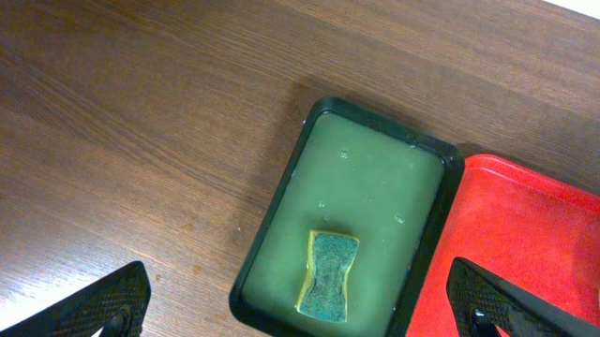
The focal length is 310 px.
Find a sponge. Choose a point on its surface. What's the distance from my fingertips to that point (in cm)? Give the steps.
Where the fingertips would meet: at (297, 276), depth: about 9.5 cm
Sponge: at (332, 246), depth: about 34.0 cm
Forward = object depth - fingertip depth = 34.0 - 9.5 = 24.5 cm
Right of the fingertips: about 3.6 cm
Down from the fingertips: about 5.3 cm
Distance = sqrt(forward^2 + right^2 + down^2) = sqrt(24.5^2 + 3.6^2 + 5.3^2) = 25.3 cm
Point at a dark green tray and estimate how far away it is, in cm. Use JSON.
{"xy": [250, 316], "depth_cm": 33.9}
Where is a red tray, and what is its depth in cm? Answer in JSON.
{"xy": [521, 227], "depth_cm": 37.2}
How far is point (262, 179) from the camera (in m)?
0.383
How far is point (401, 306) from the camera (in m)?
0.344
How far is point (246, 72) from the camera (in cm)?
40.7
